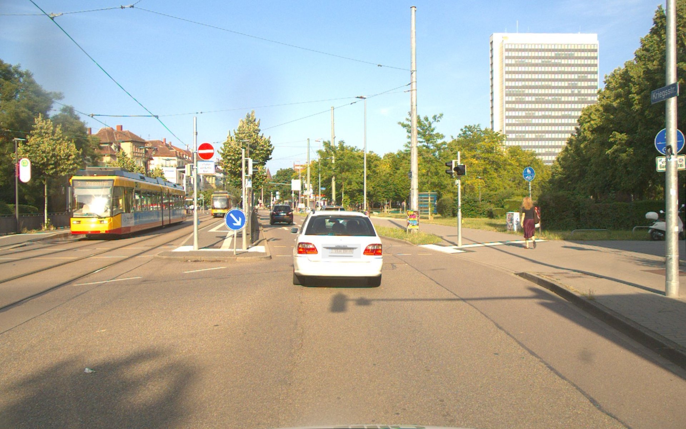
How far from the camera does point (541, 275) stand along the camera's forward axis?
39.0ft

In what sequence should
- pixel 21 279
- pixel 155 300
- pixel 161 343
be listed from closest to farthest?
pixel 161 343
pixel 155 300
pixel 21 279

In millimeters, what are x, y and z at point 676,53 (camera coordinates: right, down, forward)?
(5066, -2317, 8926)

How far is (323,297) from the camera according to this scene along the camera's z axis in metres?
9.94

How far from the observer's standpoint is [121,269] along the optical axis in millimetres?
13857

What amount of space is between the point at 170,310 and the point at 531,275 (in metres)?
7.75

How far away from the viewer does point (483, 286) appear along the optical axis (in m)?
11.1

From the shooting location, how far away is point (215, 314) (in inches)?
319

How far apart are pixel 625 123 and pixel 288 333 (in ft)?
119

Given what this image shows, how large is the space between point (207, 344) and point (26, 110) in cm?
4822

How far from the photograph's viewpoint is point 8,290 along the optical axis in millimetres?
10533

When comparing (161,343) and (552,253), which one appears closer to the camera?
(161,343)

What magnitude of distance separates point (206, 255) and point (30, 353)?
1058cm

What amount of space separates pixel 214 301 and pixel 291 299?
1252mm

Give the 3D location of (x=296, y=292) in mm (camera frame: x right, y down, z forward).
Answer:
(-936, 1394, 10286)

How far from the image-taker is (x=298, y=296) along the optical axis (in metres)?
9.68

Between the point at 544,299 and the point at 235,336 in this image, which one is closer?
the point at 235,336

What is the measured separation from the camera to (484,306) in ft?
29.9

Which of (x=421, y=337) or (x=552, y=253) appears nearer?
(x=421, y=337)

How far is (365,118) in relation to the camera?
40.3 metres

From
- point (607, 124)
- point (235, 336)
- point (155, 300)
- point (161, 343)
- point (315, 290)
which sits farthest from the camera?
point (607, 124)

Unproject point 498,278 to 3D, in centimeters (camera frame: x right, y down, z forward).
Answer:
(318, 136, 1220)

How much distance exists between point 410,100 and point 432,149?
1676 centimetres
